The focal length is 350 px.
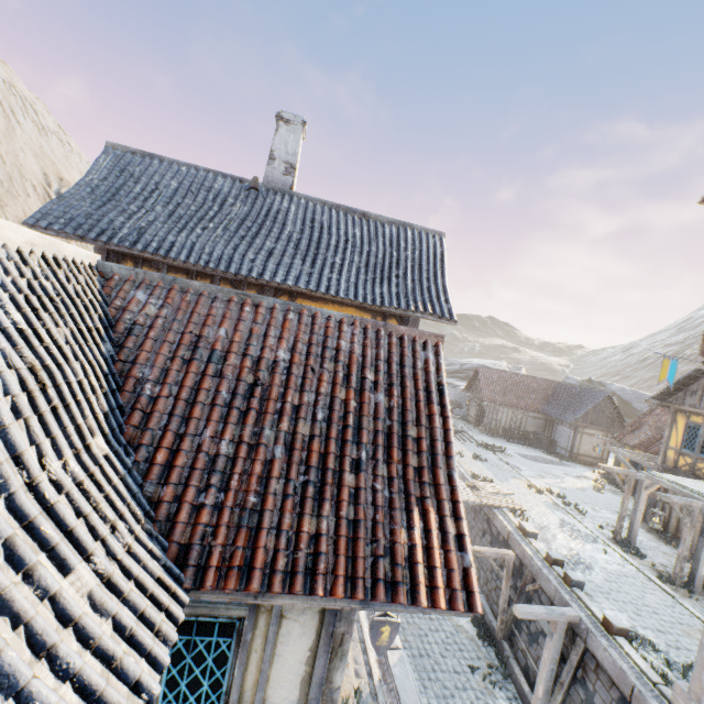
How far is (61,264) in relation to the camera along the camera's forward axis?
4.28 m

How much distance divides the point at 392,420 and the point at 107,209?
8479 millimetres

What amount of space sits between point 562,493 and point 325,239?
1915 cm

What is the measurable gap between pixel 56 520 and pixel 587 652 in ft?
40.1

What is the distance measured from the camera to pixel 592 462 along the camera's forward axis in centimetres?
2812

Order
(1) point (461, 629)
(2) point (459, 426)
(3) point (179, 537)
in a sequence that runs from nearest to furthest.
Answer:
(3) point (179, 537) < (1) point (461, 629) < (2) point (459, 426)

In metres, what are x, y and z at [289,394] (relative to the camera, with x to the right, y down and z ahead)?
(-0.84, 0.57, 4.77)

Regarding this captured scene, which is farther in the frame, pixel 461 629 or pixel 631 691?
pixel 461 629

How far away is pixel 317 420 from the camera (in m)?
4.67

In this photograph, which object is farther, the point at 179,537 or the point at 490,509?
the point at 490,509

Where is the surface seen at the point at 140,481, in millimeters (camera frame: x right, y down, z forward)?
(-2242, 1368, 3727)

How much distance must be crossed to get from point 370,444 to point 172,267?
676cm

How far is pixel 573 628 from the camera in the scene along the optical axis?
31.2 feet

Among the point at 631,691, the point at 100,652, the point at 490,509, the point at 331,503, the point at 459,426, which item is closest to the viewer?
the point at 100,652

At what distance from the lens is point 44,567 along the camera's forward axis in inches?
89.7

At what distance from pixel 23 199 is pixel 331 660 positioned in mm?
71971

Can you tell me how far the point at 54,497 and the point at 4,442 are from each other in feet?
1.72

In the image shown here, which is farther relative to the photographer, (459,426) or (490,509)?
(459,426)

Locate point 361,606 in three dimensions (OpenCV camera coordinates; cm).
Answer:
(10, 266, 368)

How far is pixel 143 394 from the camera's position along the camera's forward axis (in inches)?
169

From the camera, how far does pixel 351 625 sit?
164 inches

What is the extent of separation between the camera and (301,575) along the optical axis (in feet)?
11.8

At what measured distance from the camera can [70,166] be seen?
230 feet
